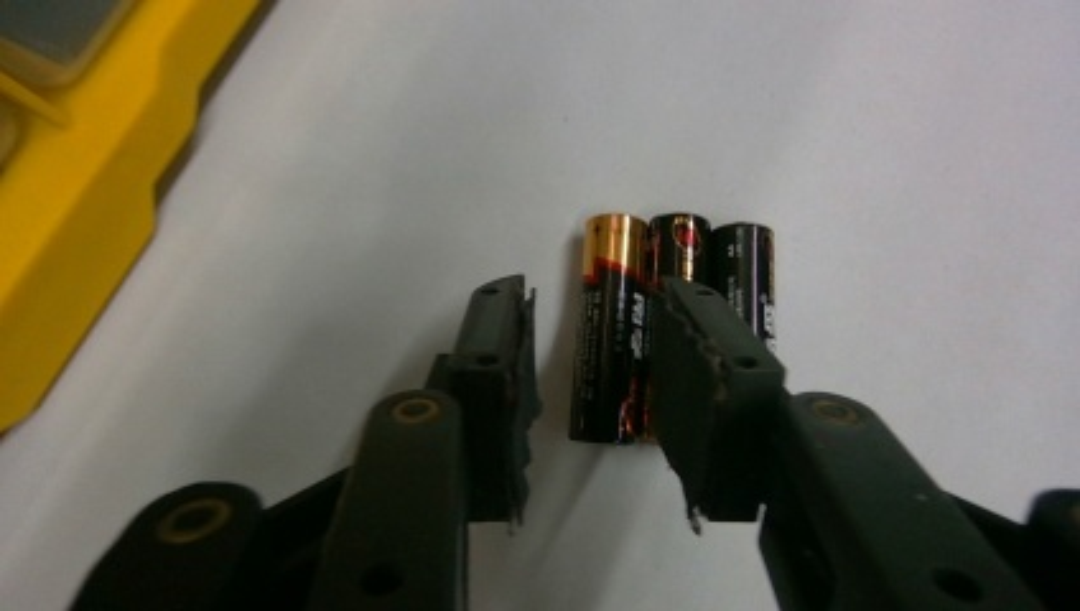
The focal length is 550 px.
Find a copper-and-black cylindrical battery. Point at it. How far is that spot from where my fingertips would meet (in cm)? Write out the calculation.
Where the fingertips would meet: at (590, 337), depth ≈ 11.2 cm
Copper-and-black cylindrical battery: at (610, 360), depth ≈ 10.4 cm
Ahead = object depth − fingertip depth = 10.4 − 11.2 = -0.8 cm
Right of the fingertips ≈ 0.3 cm
Down from the fingertips ≈ 0.4 cm
Straight-line distance = √(ahead² + right² + down²) = √((-0.8)² + 0.3² + 0.4²) = 0.9 cm
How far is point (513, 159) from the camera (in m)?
0.133
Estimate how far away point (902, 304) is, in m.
0.128
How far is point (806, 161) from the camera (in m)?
0.135
